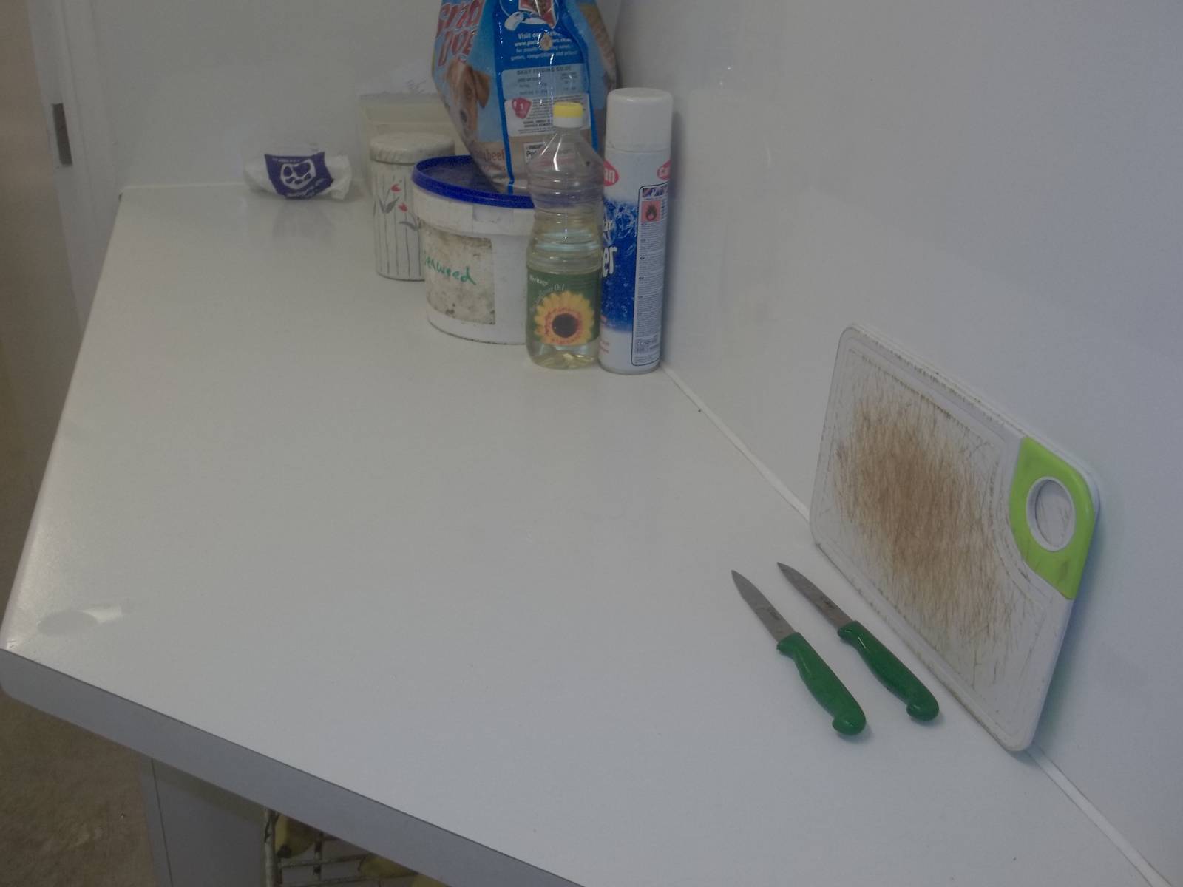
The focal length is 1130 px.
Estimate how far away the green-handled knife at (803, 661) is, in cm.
72.8
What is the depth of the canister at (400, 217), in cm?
147.8
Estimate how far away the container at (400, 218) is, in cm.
147.8
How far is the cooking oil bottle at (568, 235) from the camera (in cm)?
116.3
